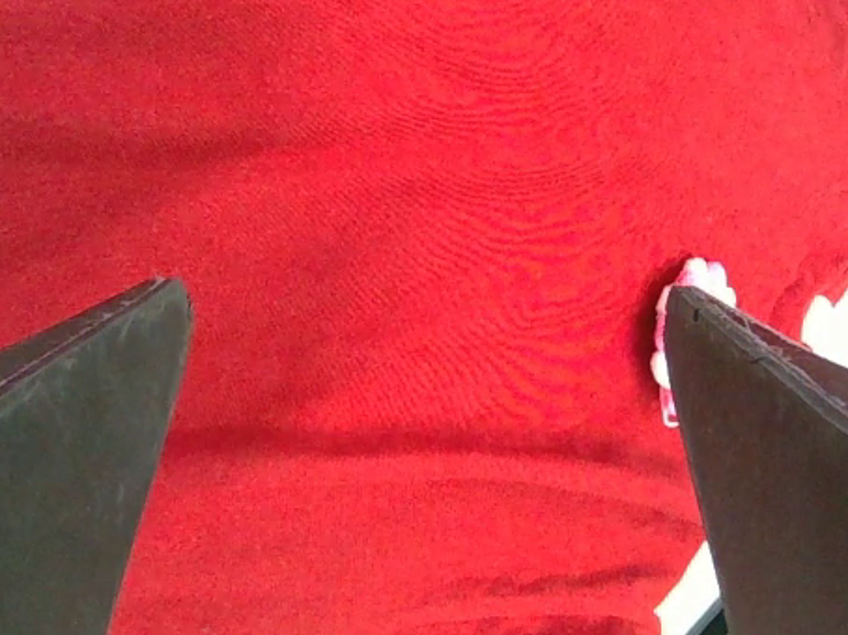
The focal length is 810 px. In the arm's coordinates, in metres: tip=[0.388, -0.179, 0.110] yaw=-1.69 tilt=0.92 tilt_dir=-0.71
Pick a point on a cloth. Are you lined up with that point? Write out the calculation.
Cloth: at (374, 68)
Going straight down, the gripper lands at: (235, 224)
Gap right in the image ≈ 0.044 m
Gap up in the image ≈ 0.043 m
Image right, in the arm's axes = (cos(yaw), sin(yaw)) = (cos(-1.69), sin(-1.69)) = (-0.119, -0.993)
Image up, in the arm's axes = (-sin(yaw), cos(yaw)) = (0.993, -0.119)
Move = gap right × image right + gap up × image up = 0.044 × (-0.119, -0.993) + 0.043 × (0.993, -0.119) = (0.037, -0.049) m
Target = tip + move = (0.388, -0.179) + (0.037, -0.049) = (0.425, -0.228) m
Length of the move = √(0.037² + (-0.049)²) = 0.061 m
Lined up (within 0.02 m)? 0.061 ≥ 0.02, so no
